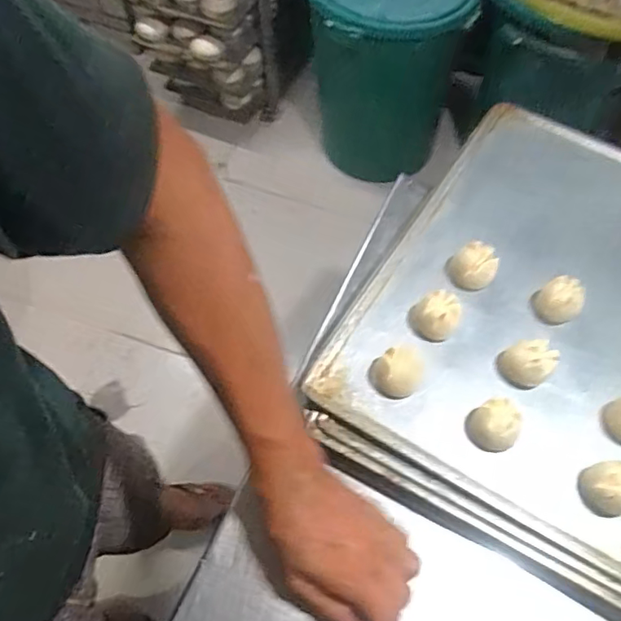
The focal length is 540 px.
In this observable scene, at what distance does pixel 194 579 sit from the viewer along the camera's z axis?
42.1cm

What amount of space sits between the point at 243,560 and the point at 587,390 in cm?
32.9

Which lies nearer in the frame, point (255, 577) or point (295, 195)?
point (255, 577)

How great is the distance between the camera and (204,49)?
58.99 inches

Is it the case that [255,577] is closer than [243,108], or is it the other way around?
[255,577]

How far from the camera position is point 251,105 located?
1.648 metres

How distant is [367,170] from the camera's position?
1876mm

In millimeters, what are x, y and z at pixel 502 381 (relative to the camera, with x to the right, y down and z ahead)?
(173, 65, 466)

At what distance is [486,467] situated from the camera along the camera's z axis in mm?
425

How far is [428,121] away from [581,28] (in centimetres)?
53.4

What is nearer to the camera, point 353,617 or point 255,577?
point 353,617

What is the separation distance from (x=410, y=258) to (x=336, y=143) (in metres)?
1.401

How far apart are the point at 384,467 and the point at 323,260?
1224mm

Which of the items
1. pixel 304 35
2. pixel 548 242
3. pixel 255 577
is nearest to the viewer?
pixel 255 577

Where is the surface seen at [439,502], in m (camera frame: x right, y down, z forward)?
(0.105, 0.156, 0.420)

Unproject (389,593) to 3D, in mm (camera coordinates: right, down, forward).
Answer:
(57, 201, 370)

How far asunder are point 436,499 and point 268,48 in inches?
57.04

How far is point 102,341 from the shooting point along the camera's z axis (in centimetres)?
137.8

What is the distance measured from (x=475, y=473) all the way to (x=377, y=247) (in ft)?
0.847

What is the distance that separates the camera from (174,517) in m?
1.143

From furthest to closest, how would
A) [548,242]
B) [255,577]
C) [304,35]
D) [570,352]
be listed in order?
[304,35] → [548,242] → [570,352] → [255,577]

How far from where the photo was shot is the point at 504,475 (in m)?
0.420

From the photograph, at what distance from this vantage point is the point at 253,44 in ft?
4.979
